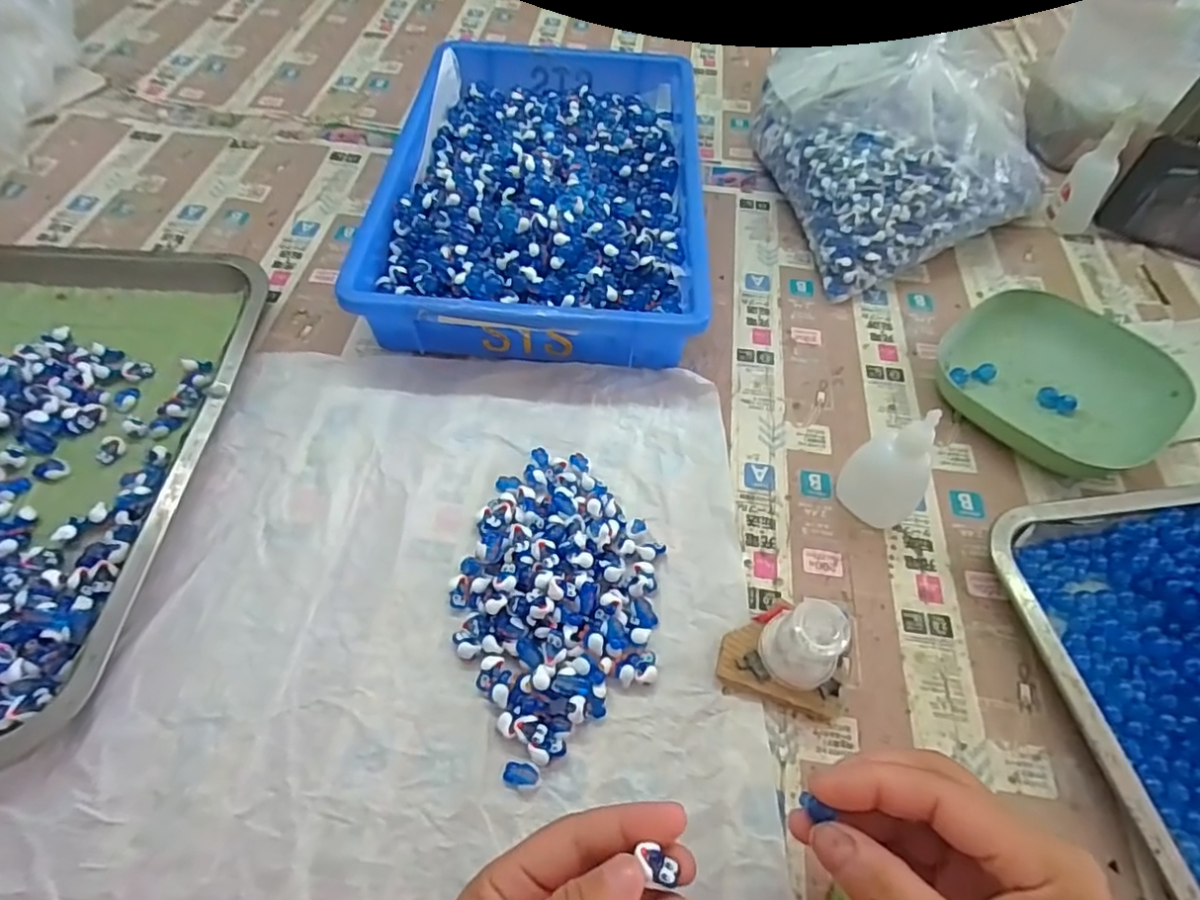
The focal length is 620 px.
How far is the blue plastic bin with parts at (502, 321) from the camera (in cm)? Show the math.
Endpoints: (336, 280), (709, 280)
Real size ≈ 31.6 cm
Apparent size = 709 − 336 = 373 px
Depth = focal length × real size / apparent size = 620 × 31.6 / 373 = 52.5 cm
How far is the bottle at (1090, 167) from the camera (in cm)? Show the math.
Endpoints: (1131, 109), (1061, 235)
Real size ≈ 12.2 cm
Apparent size = √((1131 − 1061)² + (235 − 109)²) = 144 px
Depth = focal length × real size / apparent size = 620 × 12.2 / 144 = 52.5 cm
